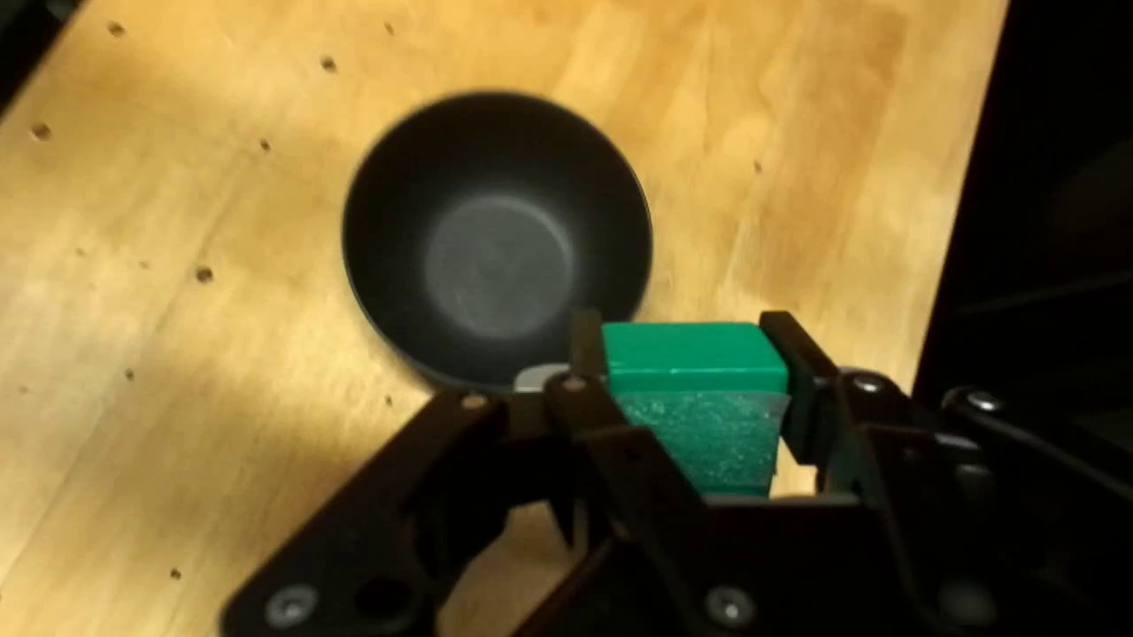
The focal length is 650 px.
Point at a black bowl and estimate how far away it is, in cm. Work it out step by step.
Location: (497, 235)
Endpoints: (369, 317), (618, 151)
Span in pixels = √((618 − 369)² + (317 − 151)²) = 299 px
Physical span ≈ 17.7 cm
Distance from the camera = focal length × physical span / span in pixels = 650 × 17.7 / 299 = 38.5 cm
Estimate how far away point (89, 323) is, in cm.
38.3
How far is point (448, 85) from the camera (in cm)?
45.2
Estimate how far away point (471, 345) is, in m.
0.395
